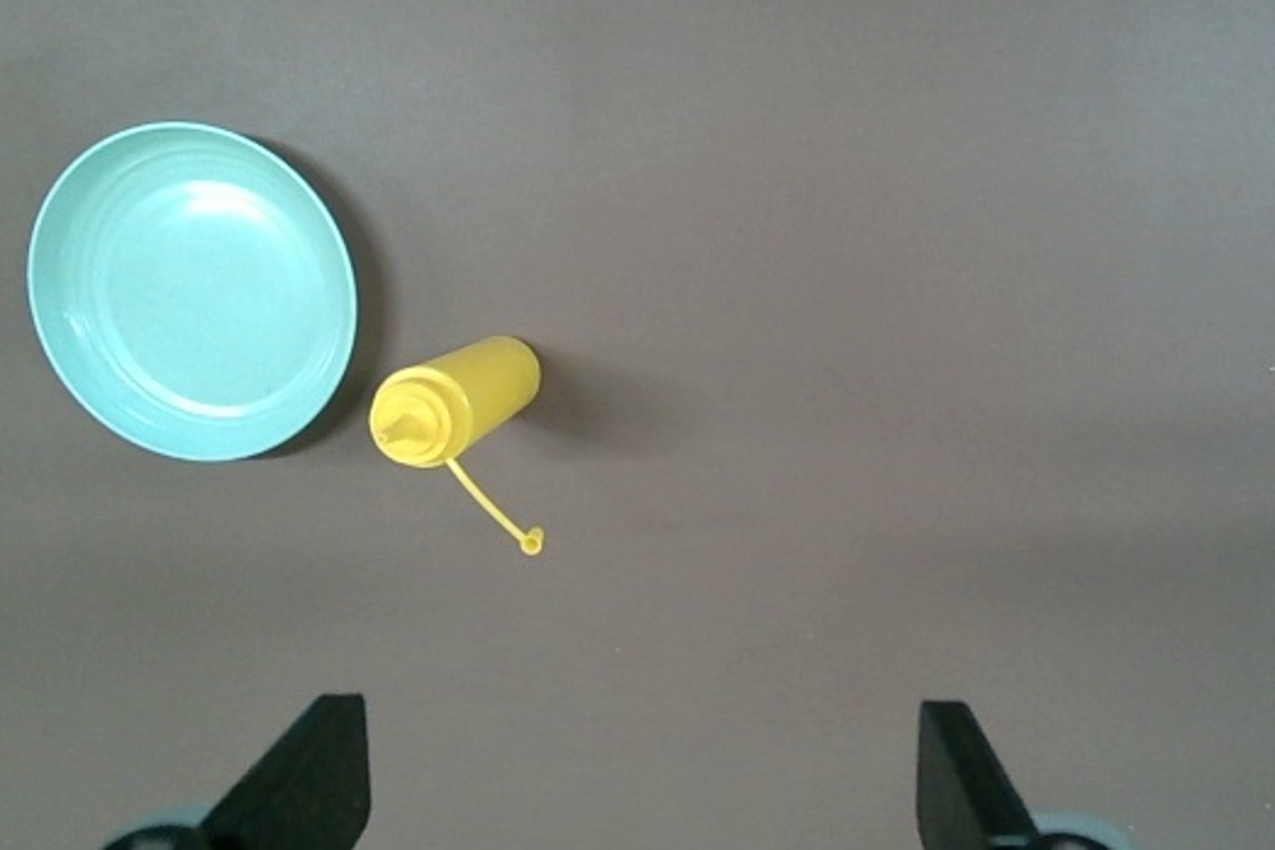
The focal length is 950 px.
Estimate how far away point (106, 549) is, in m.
0.609
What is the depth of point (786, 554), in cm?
58.0
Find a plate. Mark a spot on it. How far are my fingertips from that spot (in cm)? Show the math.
Where the fingertips would meet: pixel (651, 722), depth ~ 16.4 cm
Plate: pixel (188, 264), depth ~ 56.6 cm
Forward = object depth - fingertip depth = 56.6 - 16.4 = 40.2 cm
Right of the fingertips ~ -30.6 cm
Down from the fingertips ~ -12.9 cm
Total distance = sqrt(forward**2 + right**2 + down**2) = sqrt(40.2**2 + (-30.6)**2 + (-12.9)**2) = 52.1 cm
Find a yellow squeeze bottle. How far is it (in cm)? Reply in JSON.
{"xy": [432, 410], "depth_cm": 42.4}
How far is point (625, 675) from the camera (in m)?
0.602
